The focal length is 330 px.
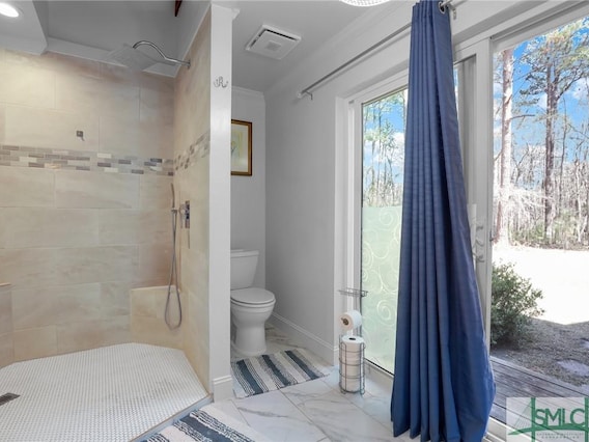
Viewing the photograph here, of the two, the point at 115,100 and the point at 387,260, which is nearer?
the point at 387,260

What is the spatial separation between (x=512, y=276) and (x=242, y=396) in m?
1.62

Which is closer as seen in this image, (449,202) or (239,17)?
(449,202)

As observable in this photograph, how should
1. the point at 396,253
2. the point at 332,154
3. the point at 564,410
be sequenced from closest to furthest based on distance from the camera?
the point at 564,410
the point at 396,253
the point at 332,154

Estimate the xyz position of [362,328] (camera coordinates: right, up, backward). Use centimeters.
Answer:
(48, -77, -236)

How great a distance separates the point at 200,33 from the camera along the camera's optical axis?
2064 millimetres

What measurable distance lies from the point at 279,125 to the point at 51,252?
2.16 metres

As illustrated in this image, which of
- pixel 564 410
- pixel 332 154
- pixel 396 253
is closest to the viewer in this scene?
pixel 564 410

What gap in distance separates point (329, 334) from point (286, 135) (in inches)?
69.3

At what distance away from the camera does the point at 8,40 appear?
217cm

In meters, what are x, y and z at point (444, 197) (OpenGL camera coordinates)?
(0.71, 0.11, -1.58)

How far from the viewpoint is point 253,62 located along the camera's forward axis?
2.68m

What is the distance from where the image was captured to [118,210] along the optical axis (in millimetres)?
2577

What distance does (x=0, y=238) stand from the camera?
2.17m

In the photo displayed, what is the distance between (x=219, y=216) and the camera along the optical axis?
1898 mm

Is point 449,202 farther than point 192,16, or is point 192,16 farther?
point 192,16

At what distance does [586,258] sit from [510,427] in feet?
2.76

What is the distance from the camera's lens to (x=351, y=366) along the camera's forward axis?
6.65 feet

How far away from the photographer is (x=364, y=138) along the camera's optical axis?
2359 mm

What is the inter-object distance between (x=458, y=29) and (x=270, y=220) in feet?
7.16

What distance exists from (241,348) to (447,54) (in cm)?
237

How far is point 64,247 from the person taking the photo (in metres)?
2.39

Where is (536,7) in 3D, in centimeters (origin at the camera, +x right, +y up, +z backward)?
(100, 89, -140)
